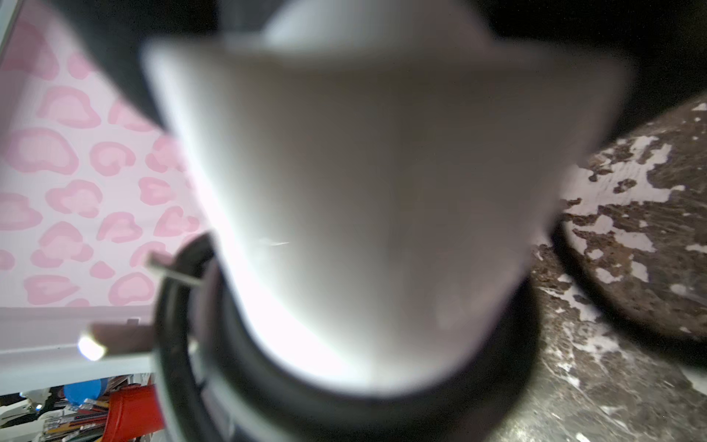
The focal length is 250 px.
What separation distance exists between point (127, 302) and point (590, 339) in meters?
0.72

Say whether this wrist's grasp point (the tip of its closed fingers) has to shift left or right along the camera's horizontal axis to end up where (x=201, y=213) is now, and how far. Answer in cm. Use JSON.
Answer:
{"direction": "left", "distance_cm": 33.4}

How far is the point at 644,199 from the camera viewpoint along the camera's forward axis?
0.20 meters

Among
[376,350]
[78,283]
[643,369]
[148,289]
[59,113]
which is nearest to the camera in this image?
[376,350]

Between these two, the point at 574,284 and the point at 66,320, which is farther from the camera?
the point at 66,320

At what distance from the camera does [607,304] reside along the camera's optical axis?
198 millimetres

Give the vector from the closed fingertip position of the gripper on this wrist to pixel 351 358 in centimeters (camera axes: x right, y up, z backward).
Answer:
(0.0, 2.3, 4.0)

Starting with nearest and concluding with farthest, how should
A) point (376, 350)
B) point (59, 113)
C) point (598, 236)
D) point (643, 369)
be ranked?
point (376, 350) → point (643, 369) → point (598, 236) → point (59, 113)

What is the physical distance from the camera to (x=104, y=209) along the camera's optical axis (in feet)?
1.46

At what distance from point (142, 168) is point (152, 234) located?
0.12 m

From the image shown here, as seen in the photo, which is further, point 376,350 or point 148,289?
point 148,289

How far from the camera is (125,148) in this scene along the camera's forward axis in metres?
0.44

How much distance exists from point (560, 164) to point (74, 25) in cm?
9.4

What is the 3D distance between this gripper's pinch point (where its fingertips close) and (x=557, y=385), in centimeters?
21.7

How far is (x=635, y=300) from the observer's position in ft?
0.62

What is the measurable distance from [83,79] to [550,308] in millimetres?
671

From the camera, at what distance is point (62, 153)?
0.39 m

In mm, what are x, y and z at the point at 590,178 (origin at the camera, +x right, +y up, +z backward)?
(216, 36, -222)

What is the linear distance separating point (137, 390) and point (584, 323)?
0.79 m

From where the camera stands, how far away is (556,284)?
0.22 m

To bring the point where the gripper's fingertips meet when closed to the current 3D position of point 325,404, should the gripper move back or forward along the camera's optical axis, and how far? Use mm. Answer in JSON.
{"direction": "back", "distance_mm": 40}

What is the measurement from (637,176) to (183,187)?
0.66 metres

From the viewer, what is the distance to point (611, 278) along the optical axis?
0.20 meters

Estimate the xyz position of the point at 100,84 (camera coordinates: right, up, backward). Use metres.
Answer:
(-0.400, 0.204, -0.395)

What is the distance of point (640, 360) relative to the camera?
181mm

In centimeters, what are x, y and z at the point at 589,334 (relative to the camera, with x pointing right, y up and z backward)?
(19.4, -8.5, -20.0)

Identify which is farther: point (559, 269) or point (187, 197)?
point (187, 197)
